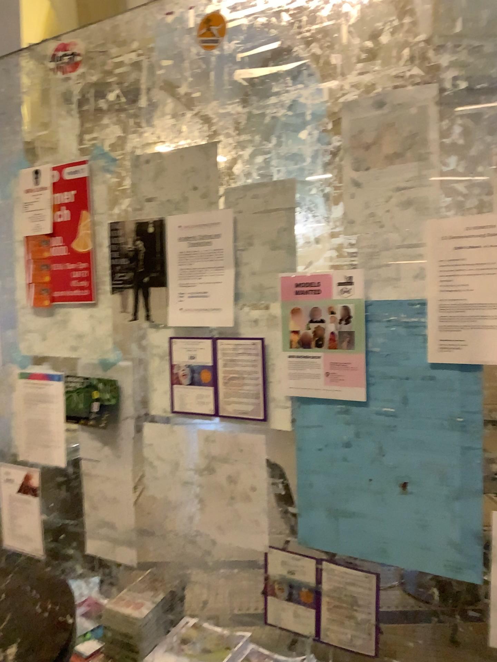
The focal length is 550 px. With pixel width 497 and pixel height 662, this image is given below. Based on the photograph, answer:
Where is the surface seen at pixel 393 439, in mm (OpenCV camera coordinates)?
(328, 260, 1237)

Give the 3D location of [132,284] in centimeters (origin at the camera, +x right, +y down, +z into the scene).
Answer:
(-33, -11, 156)

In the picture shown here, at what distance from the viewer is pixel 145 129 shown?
5.01 feet

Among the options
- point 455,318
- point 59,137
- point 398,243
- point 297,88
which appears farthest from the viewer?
point 59,137

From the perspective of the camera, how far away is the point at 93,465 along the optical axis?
1.71 m

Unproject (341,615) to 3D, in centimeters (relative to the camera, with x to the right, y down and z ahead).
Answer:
(23, 70, 133)

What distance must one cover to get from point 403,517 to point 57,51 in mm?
1611

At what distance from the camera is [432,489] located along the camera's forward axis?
3.94 ft

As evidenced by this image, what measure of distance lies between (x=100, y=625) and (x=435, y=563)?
1.19m

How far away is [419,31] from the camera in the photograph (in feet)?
3.83

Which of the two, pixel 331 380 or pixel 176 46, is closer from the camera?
pixel 331 380

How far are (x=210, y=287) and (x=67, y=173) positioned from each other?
24.6 inches

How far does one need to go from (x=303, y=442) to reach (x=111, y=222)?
83cm

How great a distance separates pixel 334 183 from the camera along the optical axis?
4.17 ft

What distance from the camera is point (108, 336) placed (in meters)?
1.65

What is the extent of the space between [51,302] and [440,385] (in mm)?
1184

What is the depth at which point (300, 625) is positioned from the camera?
4.56ft

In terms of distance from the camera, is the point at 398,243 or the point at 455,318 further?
the point at 398,243

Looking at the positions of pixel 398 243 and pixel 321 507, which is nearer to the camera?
pixel 398 243

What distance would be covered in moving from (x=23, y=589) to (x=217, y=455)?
2.08ft

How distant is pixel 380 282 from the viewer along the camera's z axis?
1.24m

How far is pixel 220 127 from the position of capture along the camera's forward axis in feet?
4.65

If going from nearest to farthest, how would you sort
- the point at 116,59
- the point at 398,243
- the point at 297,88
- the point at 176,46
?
the point at 398,243 < the point at 297,88 < the point at 176,46 < the point at 116,59
